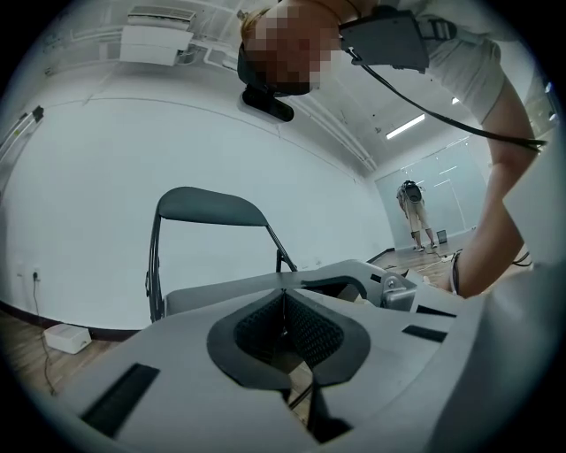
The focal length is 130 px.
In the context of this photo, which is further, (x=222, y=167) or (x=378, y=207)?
(x=378, y=207)

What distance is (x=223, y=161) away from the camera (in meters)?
1.076

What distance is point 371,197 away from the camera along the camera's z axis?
3.523 meters

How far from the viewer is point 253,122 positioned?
141.2 centimetres

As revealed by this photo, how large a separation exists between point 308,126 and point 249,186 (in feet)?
6.736

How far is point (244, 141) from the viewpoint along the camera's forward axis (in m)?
1.272

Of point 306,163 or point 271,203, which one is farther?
point 306,163

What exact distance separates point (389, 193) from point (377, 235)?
1336mm

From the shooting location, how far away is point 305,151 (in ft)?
6.309

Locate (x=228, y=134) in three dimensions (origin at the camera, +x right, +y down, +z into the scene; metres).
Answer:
(-0.561, -0.928, 1.165)

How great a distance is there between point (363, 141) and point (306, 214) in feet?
11.758

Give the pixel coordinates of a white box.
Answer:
(66,339)

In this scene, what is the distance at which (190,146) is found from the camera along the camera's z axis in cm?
91.1

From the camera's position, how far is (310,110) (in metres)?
1.714

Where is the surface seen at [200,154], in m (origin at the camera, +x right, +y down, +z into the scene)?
(-0.708, -0.604, 0.957)

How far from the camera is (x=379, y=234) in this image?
3.279 metres

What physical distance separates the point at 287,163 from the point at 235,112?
911 millimetres

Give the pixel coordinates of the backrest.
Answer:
[213,208]

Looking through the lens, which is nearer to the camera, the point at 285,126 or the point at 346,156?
the point at 285,126
